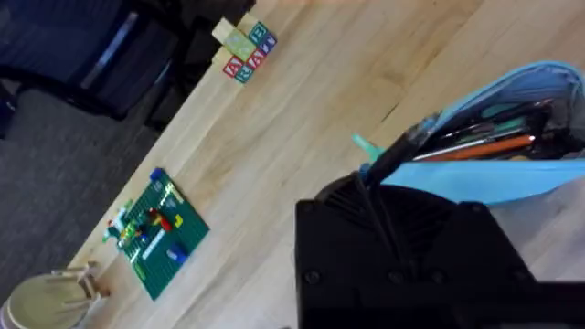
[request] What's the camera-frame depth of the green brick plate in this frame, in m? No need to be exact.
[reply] 0.58
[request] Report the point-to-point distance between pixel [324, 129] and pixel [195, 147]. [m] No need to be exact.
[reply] 0.24
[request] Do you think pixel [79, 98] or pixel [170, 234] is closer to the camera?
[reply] pixel [170, 234]
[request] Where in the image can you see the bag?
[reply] [512, 178]
